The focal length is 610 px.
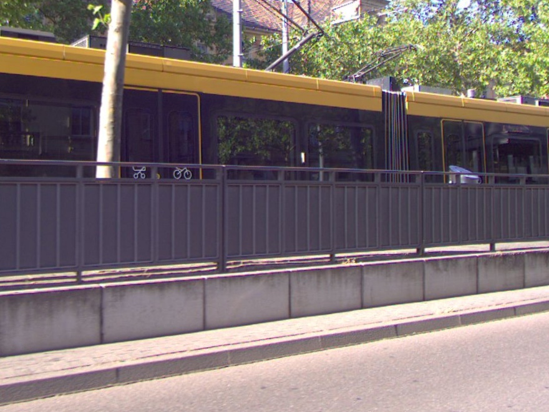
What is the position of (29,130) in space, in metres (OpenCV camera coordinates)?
(-4.36, -1.30, 10.38)

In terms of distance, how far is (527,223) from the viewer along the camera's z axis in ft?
30.0

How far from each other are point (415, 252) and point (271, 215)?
80.7 inches

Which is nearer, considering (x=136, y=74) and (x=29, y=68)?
(x=29, y=68)

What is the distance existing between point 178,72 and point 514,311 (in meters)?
5.68

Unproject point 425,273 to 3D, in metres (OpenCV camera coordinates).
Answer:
(1.67, 0.73, 7.49)

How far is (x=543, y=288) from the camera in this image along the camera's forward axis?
8.38m

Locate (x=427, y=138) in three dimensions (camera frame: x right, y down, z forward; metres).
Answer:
(3.17, -1.40, 13.79)

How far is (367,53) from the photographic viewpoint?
39509mm

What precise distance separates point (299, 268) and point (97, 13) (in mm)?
3123

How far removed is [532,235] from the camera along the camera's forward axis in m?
10.0

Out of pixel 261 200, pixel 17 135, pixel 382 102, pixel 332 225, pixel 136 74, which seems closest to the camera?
pixel 261 200

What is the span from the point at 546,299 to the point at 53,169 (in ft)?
20.3

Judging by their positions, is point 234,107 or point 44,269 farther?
point 234,107

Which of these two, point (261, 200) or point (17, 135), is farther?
point (17, 135)

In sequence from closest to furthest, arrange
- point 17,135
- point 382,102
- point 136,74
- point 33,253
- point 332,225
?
1. point 33,253
2. point 332,225
3. point 136,74
4. point 17,135
5. point 382,102

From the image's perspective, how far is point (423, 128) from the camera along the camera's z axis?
13.5 meters

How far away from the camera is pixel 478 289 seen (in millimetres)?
7984

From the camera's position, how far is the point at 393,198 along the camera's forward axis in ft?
24.0

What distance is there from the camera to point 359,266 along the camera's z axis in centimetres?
677

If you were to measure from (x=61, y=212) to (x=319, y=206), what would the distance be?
9.36 feet

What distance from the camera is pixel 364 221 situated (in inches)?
277

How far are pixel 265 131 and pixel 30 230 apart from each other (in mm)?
9770
